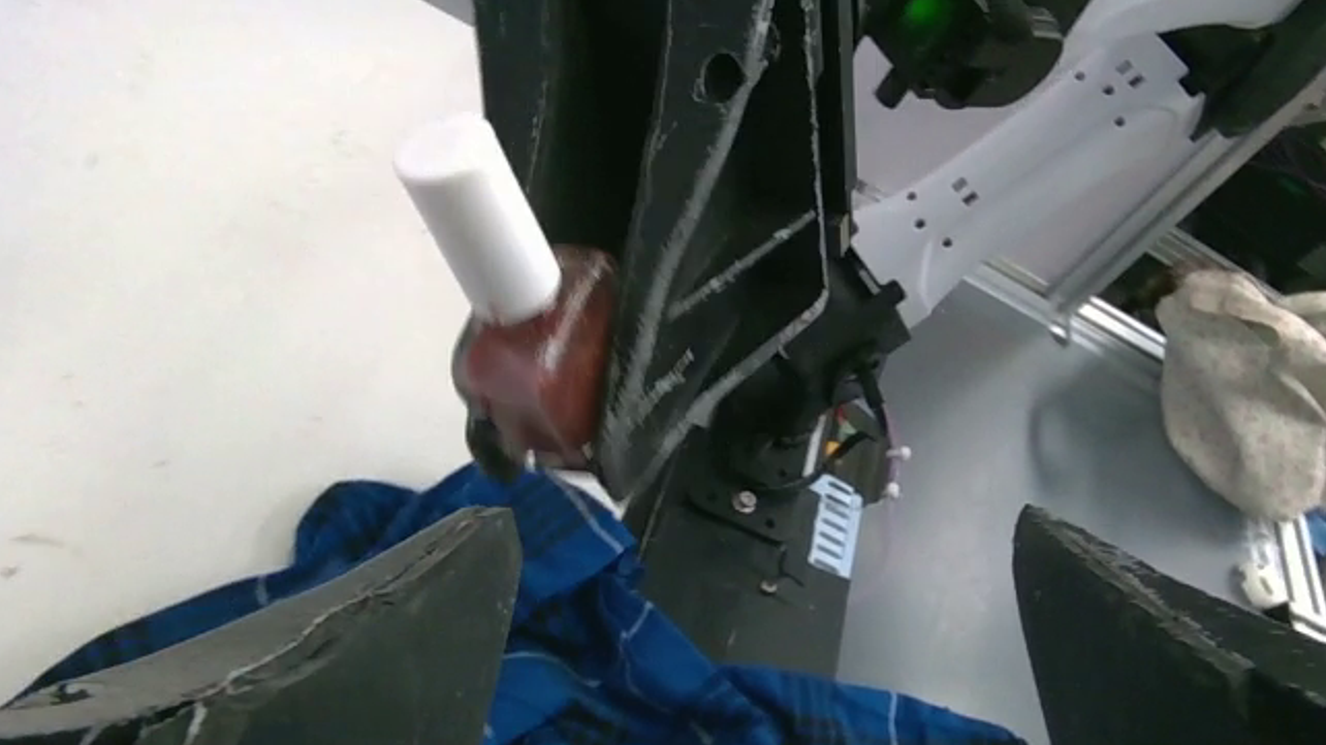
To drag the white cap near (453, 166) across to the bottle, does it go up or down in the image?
down
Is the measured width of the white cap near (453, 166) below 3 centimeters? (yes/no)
Yes.
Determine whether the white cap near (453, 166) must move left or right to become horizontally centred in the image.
right
